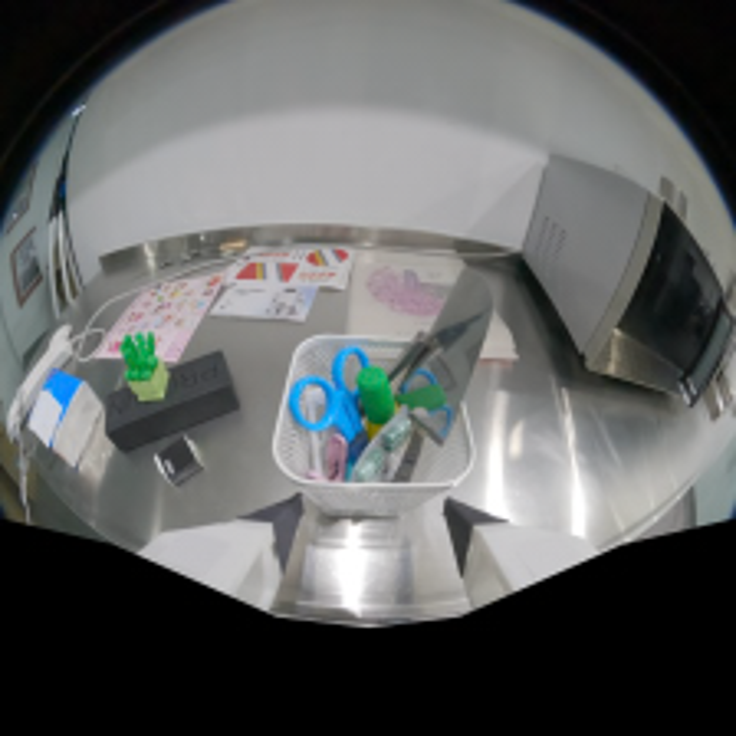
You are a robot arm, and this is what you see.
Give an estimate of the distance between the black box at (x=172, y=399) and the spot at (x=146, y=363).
Approx. 0.045 metres

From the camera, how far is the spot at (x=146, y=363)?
Approx. 0.197 metres

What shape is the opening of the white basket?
It is roughly a rectangle with rounded corners.

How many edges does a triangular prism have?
Nine edges.

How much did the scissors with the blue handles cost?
The photo doesn't show what the scissors cost, so I can't tell.

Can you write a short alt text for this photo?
Wide-angle view of a shiny metal table with a white basket of tools and stationery, some printed papers and a few small items.

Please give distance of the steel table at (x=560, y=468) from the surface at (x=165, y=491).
Approx. 0.391 metres

